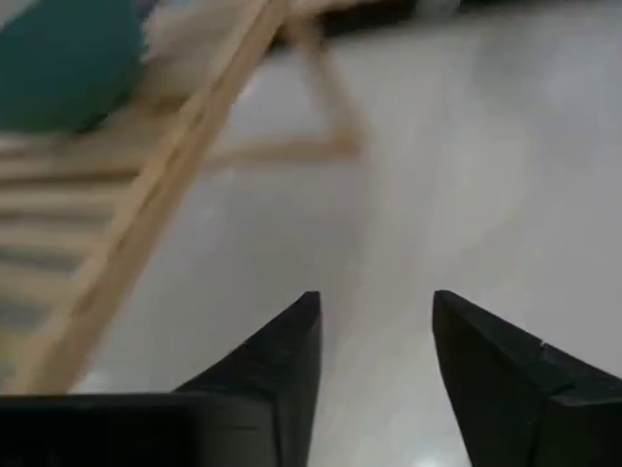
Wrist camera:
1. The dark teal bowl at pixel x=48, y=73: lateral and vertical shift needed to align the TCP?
left 170 mm, up 62 mm
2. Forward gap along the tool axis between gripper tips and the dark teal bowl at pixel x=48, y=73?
147 mm
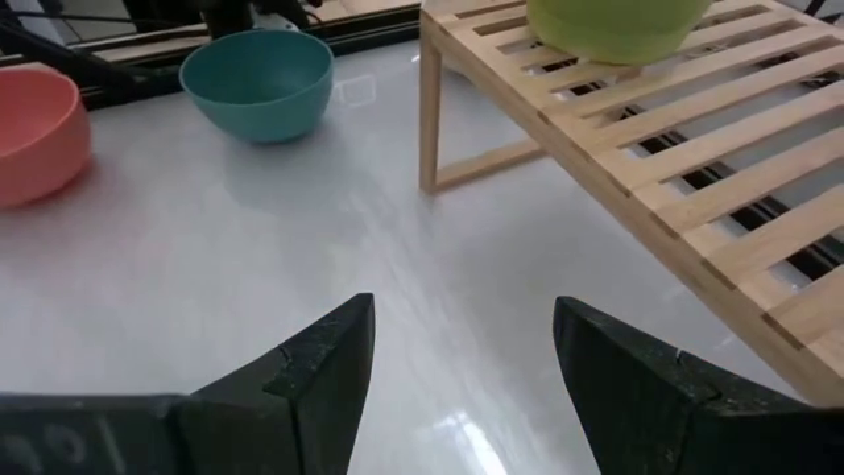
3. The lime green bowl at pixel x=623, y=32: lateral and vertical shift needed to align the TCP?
right 97 mm, up 80 mm
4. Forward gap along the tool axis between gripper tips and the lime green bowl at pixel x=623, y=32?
162 mm
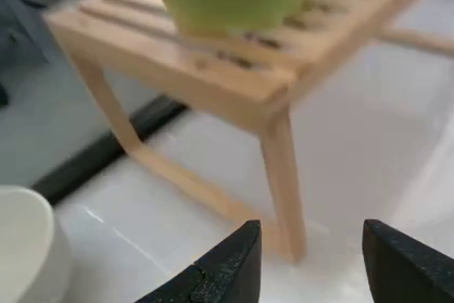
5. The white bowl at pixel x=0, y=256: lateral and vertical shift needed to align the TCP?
left 261 mm, down 120 mm
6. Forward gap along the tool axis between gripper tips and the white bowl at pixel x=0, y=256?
170 mm
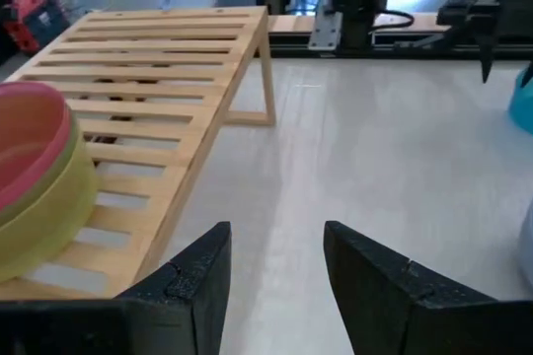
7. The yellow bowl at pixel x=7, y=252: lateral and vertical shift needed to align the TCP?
left 135 mm, down 35 mm
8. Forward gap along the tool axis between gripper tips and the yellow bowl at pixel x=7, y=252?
43 mm
